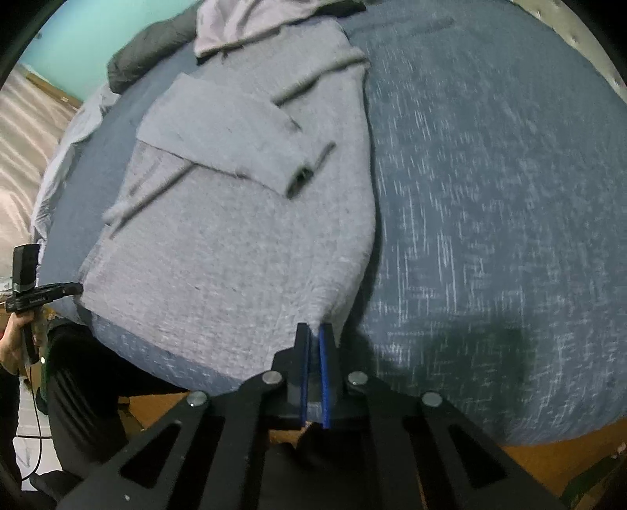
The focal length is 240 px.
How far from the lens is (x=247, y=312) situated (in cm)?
18.0

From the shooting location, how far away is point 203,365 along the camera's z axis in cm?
18.2

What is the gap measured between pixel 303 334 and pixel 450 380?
0.10 meters

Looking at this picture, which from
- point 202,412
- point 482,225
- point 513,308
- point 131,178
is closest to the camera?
point 202,412

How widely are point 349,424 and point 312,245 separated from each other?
0.434 feet

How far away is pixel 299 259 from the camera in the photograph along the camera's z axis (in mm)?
179

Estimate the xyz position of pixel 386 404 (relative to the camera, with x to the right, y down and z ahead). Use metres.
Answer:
(0.024, 0.044, 0.067)

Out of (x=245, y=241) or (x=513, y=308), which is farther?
(x=245, y=241)

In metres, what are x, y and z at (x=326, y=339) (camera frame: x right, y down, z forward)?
(0.006, 0.033, 0.109)

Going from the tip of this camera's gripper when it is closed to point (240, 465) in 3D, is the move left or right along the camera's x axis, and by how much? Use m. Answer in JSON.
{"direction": "left", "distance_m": 0.019}

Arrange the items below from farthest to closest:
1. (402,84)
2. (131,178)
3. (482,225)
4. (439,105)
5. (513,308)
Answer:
(131,178) > (402,84) > (439,105) > (482,225) > (513,308)

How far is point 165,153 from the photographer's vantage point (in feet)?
1.05

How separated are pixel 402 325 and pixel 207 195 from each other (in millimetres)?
231

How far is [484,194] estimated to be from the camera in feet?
0.48

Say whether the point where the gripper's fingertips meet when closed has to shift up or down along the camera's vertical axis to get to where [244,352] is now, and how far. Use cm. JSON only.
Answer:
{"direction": "down", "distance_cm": 2.7}

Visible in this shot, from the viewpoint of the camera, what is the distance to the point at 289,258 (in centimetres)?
18.2

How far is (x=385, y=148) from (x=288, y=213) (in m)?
0.10

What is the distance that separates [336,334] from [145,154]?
475mm

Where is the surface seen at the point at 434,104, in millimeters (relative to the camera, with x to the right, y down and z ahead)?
(130, -175, 189)

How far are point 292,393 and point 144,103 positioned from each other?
2.866 feet

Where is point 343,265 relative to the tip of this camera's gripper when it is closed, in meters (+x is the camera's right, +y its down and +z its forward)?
(0.019, -0.039, 0.030)

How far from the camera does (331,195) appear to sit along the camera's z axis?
0.607 ft

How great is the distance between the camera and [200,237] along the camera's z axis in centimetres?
22.2

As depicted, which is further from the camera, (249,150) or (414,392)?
(249,150)

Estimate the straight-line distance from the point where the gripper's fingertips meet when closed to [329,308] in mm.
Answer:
25

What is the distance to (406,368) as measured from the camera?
0.14 m

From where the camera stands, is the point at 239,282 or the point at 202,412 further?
the point at 239,282
